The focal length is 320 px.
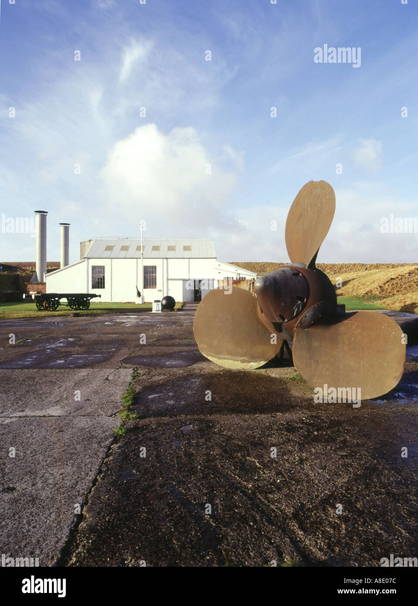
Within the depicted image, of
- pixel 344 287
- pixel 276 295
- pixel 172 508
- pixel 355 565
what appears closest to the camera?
pixel 355 565

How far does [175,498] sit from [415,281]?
27175 mm

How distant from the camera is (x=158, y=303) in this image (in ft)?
65.1

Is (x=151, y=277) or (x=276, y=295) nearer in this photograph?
(x=276, y=295)

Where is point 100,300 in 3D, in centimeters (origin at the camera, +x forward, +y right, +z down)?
(3075, -1050, -28)

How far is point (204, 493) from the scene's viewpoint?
7.22 ft

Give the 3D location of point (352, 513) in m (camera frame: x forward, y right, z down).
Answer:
(2.01, 0.91, 1.33)

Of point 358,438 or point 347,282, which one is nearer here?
point 358,438

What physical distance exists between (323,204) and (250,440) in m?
3.56

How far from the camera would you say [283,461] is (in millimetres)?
2629

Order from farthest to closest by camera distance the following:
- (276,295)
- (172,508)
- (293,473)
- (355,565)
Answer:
1. (276,295)
2. (293,473)
3. (172,508)
4. (355,565)

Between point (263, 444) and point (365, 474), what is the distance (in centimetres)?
85

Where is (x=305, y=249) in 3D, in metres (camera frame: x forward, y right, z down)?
(4.98, 1.52, -0.84)

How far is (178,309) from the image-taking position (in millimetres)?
21906

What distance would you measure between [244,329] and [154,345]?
3.80 metres

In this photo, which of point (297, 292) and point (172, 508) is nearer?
point (172, 508)

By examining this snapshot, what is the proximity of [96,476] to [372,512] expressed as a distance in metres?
1.93

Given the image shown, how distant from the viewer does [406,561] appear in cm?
168

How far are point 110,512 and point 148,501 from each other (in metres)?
0.25

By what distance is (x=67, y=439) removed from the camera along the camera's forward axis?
3016 millimetres

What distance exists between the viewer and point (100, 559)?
165cm

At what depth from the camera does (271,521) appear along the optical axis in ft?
6.34

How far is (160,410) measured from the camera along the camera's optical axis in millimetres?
3824
